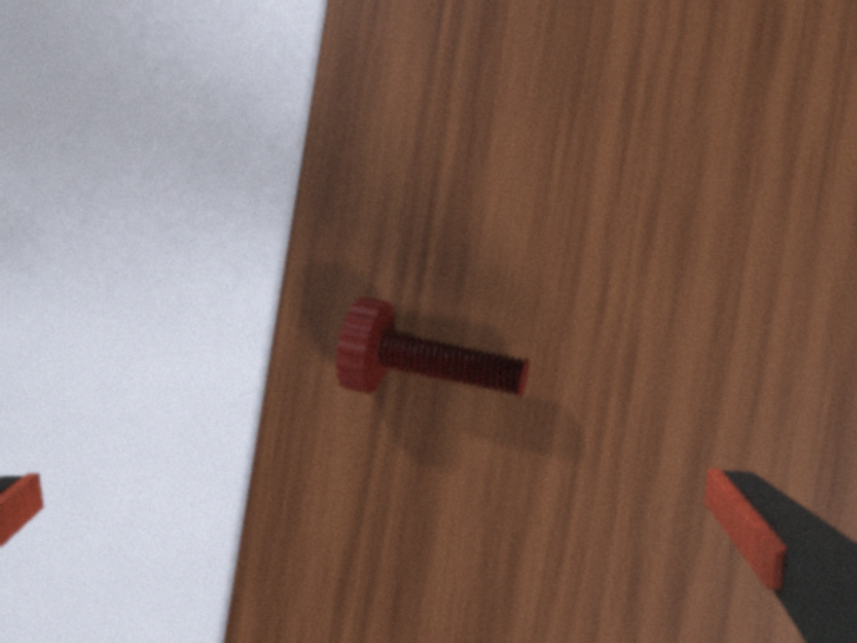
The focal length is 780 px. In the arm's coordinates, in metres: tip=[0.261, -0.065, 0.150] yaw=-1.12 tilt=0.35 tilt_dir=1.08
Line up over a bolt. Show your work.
Bolt: pixel (385, 349)
Spot straight below the gripper: (449, 445)
Offset right in the picture ≈ -0.011 m
Offset up in the picture ≈ 0.020 m
Picture right, in the arm's axes = (cos(yaw), sin(yaw)) = (cos(-1.12), sin(-1.12)) = (0.436, -0.900)
Picture up, in the arm's axes = (-sin(yaw), cos(yaw)) = (0.900, 0.436)
Move = offset right × picture right + offset up × picture up = -0.011 × (0.436, -0.900) + 0.020 × (0.900, 0.436) = (0.013, 0.019) m
Goal = tip + move = (0.261, -0.065) + (0.013, 0.019) = (0.274, -0.046) m
Distance to move = √(0.013² + 0.019²) = 0.023 m
Lined up to begin with (within 0.02 m)? 0.023 ≥ 0.02, so no
